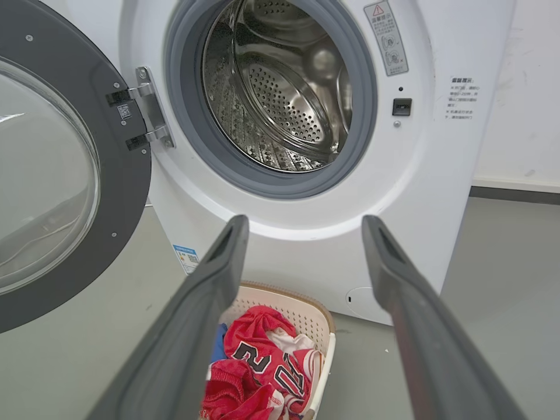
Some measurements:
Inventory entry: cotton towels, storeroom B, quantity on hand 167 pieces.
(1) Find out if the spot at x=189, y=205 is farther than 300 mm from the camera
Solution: Yes.
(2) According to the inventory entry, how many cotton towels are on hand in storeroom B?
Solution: There are 167 cotton towels on hand in storeroom B.
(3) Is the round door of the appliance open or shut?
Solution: Open
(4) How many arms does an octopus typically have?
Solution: An octopus typically has eight arms.
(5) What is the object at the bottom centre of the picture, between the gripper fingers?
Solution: A basket of clothes
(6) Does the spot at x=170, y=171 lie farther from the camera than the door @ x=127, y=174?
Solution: Yes.
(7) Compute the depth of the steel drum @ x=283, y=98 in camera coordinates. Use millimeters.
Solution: 796
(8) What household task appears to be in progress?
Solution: Doing the laundry
